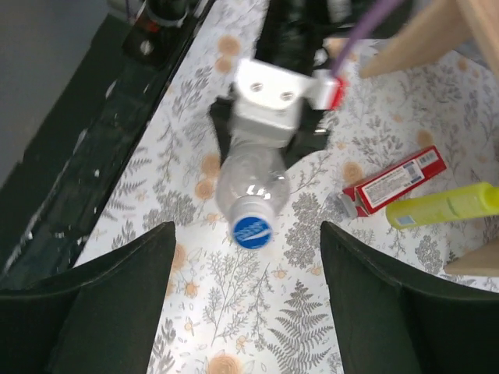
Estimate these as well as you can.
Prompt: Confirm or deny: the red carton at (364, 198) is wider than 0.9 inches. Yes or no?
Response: yes

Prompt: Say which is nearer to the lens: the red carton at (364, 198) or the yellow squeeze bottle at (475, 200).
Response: the yellow squeeze bottle

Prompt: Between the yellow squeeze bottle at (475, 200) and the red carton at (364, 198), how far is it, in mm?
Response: approx 143 millimetres

